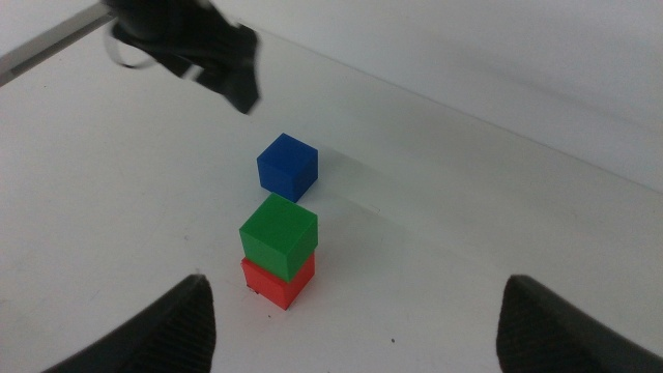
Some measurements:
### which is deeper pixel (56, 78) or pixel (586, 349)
Pixel (56, 78) is further away.

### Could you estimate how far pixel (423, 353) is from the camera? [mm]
About 442 millimetres from the camera.

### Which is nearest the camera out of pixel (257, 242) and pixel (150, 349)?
It looks like pixel (150, 349) is nearer.

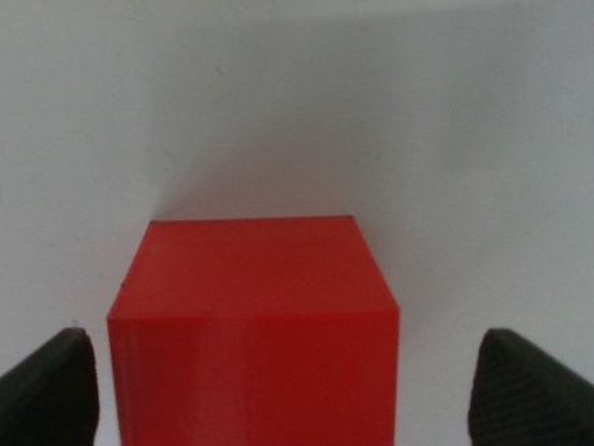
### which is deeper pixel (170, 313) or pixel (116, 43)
Pixel (116, 43) is further away.

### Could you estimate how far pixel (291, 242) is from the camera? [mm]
About 137 millimetres from the camera.

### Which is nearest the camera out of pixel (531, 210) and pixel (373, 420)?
It looks like pixel (373, 420) is nearer.

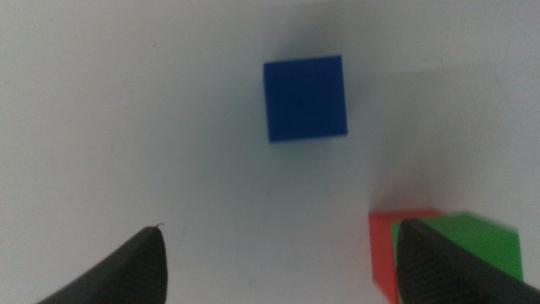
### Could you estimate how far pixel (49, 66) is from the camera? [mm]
About 279 millimetres from the camera.

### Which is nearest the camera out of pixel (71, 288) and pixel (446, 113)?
It looks like pixel (71, 288) is nearer.

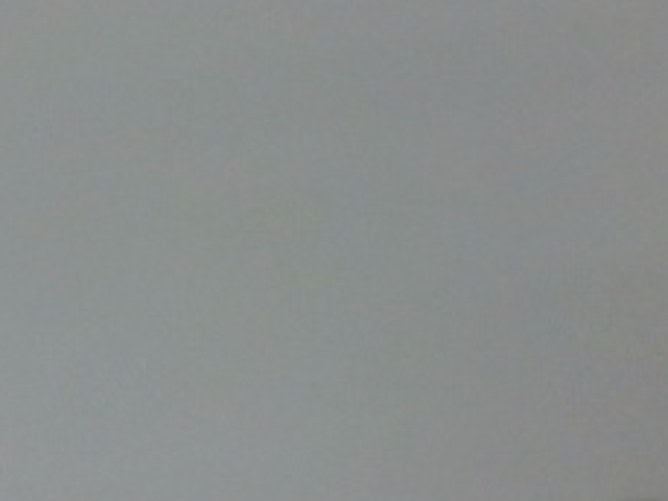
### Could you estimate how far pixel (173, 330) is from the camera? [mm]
About 629 millimetres from the camera.

